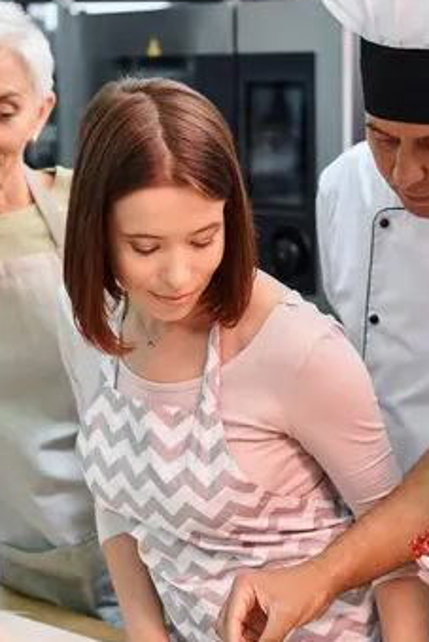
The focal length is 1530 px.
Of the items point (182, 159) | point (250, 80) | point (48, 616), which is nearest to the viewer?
point (182, 159)

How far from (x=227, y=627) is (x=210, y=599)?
0.21m

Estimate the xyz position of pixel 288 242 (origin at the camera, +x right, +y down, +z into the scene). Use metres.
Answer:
(0.16, -0.16, 3.22)

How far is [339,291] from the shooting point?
2480 mm

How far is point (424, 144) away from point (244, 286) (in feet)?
1.27

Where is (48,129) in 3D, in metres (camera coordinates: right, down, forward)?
(-0.40, -0.47, 3.75)

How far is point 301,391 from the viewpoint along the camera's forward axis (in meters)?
1.84

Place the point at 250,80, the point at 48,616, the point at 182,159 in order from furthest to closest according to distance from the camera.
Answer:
1. the point at 250,80
2. the point at 48,616
3. the point at 182,159

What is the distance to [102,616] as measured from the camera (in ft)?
8.09

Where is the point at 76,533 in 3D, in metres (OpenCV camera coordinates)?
(-0.22, 0.34, 2.45)

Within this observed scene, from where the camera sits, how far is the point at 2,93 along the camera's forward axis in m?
2.33

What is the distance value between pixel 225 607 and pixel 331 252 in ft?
3.05

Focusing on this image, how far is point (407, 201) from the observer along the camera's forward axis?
215cm

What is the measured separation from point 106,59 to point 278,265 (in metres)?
0.73

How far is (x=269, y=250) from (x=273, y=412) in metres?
1.42

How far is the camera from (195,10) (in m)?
3.40

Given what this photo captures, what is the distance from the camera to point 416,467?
6.06 ft

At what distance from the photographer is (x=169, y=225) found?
1.77 meters

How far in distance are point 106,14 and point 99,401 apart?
5.80ft

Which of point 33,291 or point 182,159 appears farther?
point 33,291

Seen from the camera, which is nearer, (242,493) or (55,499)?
(242,493)

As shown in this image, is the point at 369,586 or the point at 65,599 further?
the point at 65,599

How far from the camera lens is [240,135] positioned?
3.32 metres
